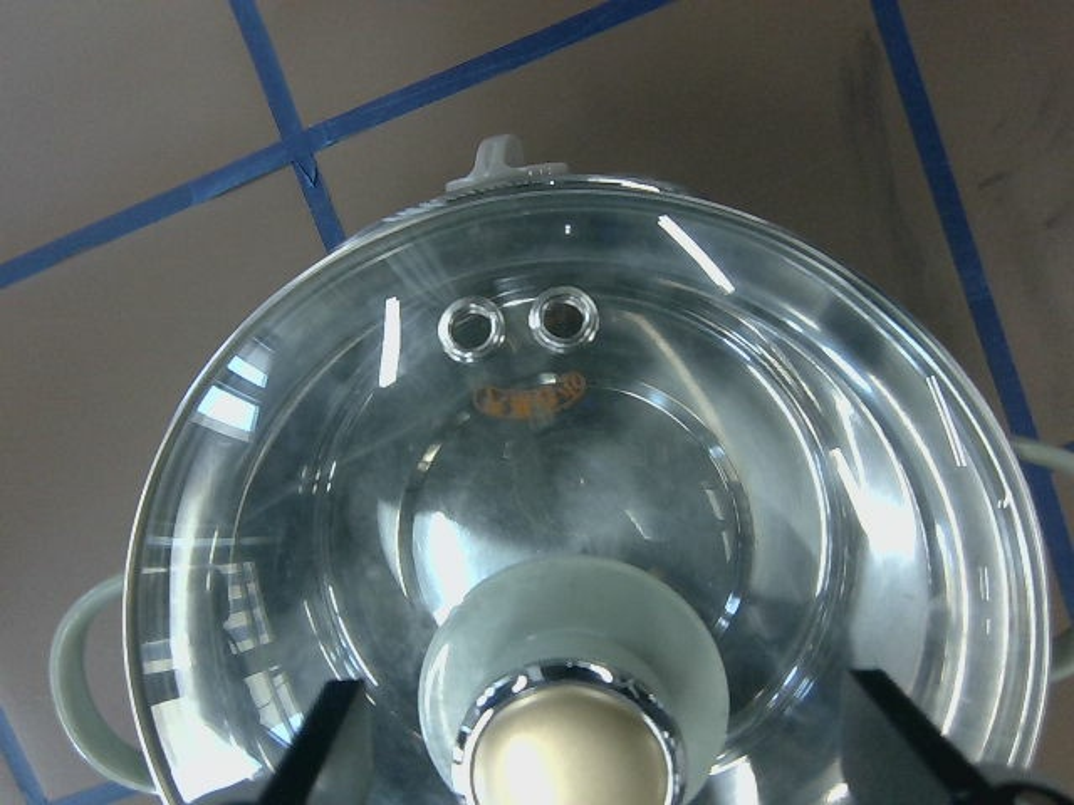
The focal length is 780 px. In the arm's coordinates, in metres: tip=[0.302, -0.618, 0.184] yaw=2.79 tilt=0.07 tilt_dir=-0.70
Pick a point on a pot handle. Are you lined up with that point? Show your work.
Pot handle: pixel (121, 762)
Spot straight below the gripper: (599, 688)
Gap right in the image ≈ -0.144 m
Gap up in the image ≈ -0.052 m
Image right, in the arm's axes = (cos(yaw), sin(yaw)) = (cos(2.79), sin(2.79)) = (-0.939, 0.344)
Image up, in the arm's axes = (-sin(yaw), cos(yaw)) = (-0.344, -0.939)
Move = gap right × image right + gap up × image up = -0.144 × (-0.939, 0.344) + (-0.052) × (-0.344, -0.939) = (0.153, -0.001) m
Goal = tip + move = (0.302, -0.618) + (0.153, -0.001) = (0.455, -0.619) m
Length of the move = √(0.153² + (-0.001)²) = 0.153 m
Lined up (within 0.02 m)? 0.153 ≥ 0.02, so no
